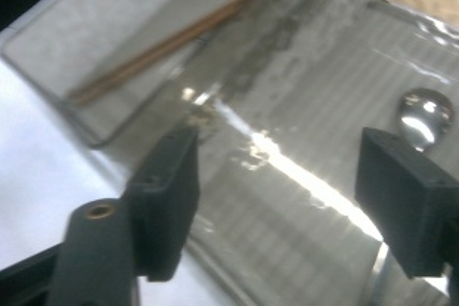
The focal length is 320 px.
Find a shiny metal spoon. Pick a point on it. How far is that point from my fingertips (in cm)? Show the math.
Where the fingertips would meet: pixel (274, 147), depth: about 11.2 cm
Shiny metal spoon: pixel (424, 114), depth: about 23.5 cm
Forward = object depth - fingertip depth = 23.5 - 11.2 = 12.3 cm
Right of the fingertips: about 12.0 cm
Down from the fingertips: about -1.7 cm
Total distance = sqrt(forward^2 + right^2 + down^2) = sqrt(12.3^2 + 12.0^2 + (-1.7)^2) = 17.3 cm
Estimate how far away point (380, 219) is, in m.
0.088
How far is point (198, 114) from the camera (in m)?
0.194
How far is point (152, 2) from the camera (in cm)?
34.2
